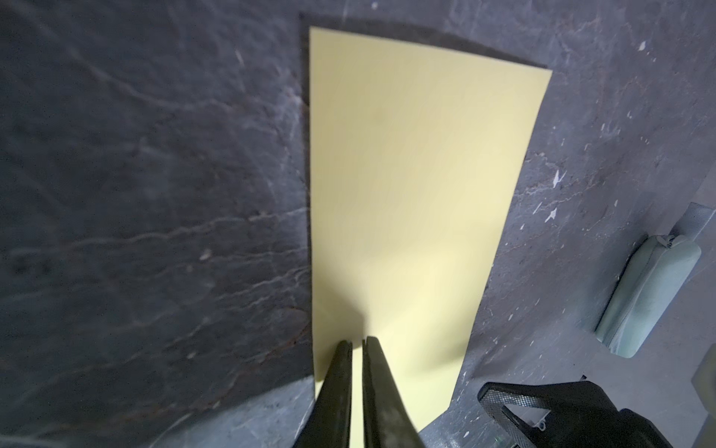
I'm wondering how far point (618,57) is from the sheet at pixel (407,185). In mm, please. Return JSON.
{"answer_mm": 134}

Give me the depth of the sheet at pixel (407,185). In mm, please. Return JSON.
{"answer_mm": 82}

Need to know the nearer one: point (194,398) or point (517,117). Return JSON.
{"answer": "point (194,398)"}

